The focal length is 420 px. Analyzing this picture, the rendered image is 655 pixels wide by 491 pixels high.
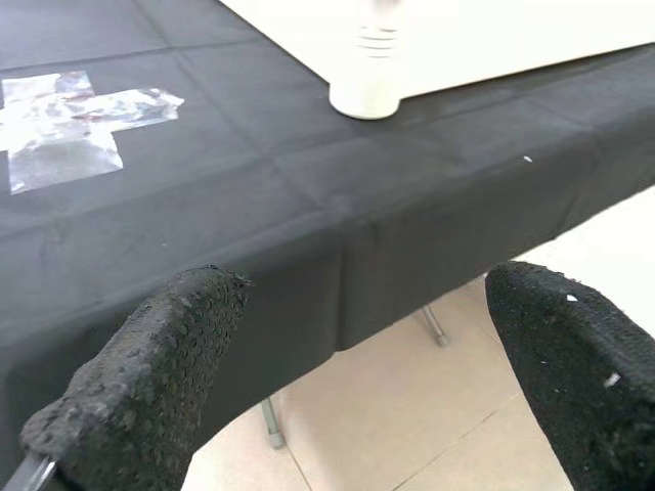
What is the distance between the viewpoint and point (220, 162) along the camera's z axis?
26.6cm

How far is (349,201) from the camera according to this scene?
0.821 ft

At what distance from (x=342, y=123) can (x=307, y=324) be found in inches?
6.08

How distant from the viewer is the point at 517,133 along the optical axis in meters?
0.329

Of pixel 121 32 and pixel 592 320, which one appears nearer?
pixel 592 320

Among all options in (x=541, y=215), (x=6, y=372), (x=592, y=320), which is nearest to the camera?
(x=592, y=320)

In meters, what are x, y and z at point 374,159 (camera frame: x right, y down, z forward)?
(0.029, -0.059, 0.283)

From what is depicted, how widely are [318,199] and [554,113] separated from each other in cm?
24.7

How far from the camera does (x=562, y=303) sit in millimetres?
75

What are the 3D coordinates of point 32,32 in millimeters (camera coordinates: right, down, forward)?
(-283, -202, 390)

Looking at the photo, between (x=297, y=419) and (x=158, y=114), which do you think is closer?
(x=158, y=114)

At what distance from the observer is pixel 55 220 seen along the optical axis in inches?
8.53

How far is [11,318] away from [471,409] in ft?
2.928

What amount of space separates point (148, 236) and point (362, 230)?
0.382 feet

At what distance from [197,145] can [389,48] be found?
0.467ft

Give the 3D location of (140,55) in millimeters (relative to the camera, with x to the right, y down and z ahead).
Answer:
(-173, -172, 374)

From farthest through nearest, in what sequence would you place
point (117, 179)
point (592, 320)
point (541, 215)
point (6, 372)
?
point (541, 215)
point (117, 179)
point (6, 372)
point (592, 320)

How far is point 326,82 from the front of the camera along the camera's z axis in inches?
14.20

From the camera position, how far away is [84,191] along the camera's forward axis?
23.5 cm

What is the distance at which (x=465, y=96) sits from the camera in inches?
14.40

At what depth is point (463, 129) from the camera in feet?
1.063

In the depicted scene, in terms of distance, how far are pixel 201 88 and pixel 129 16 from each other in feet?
0.626

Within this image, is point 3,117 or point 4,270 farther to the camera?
point 3,117
